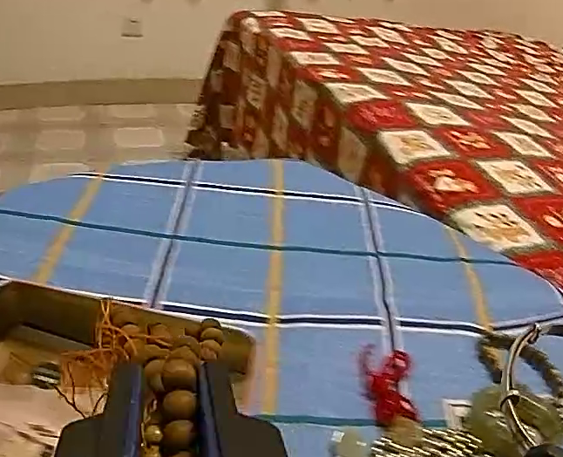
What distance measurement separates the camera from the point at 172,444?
0.349ft

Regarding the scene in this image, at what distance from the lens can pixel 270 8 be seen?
2.221m

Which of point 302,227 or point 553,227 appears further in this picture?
point 553,227

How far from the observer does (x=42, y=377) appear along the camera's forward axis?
10.57 inches

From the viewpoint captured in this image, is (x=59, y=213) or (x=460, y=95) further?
(x=460, y=95)

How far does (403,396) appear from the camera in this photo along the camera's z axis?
30.6cm

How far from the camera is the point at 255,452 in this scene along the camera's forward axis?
0.289 ft

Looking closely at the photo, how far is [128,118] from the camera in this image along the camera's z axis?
6.926 feet

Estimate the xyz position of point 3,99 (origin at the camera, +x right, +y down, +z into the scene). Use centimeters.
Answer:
(-116.2, -56.2, 201.5)

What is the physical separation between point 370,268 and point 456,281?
2.77 inches

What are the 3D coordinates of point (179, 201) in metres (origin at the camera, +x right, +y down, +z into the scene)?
(-0.085, -0.023, 0.441)

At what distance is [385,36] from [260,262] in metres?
1.070

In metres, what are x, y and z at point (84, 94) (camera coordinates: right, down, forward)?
(-0.830, -0.583, 2.143)

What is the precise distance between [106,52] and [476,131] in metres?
1.794

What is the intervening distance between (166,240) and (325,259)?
12.1 centimetres

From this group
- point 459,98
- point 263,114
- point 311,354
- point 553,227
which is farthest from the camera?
point 263,114

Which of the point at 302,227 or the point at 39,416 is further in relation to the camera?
the point at 302,227

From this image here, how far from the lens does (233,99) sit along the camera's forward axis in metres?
1.394

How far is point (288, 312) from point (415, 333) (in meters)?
0.087

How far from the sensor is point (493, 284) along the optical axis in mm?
403

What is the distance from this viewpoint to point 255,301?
0.357m

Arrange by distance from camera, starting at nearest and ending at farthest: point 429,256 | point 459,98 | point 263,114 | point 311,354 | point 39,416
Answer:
point 39,416, point 311,354, point 429,256, point 459,98, point 263,114

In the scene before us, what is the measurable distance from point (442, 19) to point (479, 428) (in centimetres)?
256.6
